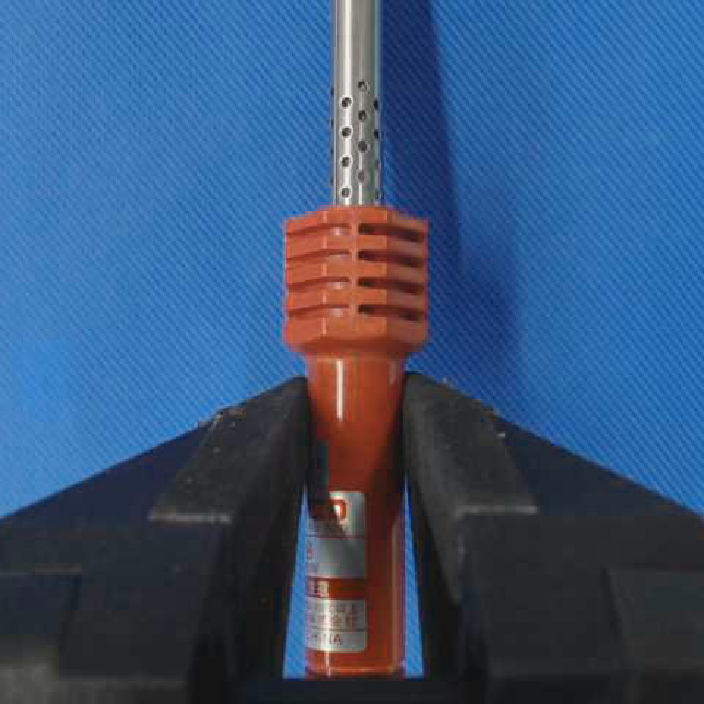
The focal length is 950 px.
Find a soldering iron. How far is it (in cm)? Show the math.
Pixel: (352, 426)
Opposite edges: (283, 338), (426, 338)
Apparent span = 426 - 283 = 143 px
True span ≈ 2.3 cm
Distance from the camera = focal length · true span / apparent span = 950 · 2.3 / 143 = 15.3 cm
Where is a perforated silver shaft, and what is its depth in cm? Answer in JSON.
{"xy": [357, 103], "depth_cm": 15.8}
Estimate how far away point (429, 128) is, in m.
0.176
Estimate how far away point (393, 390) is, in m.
0.155
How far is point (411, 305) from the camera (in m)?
0.154
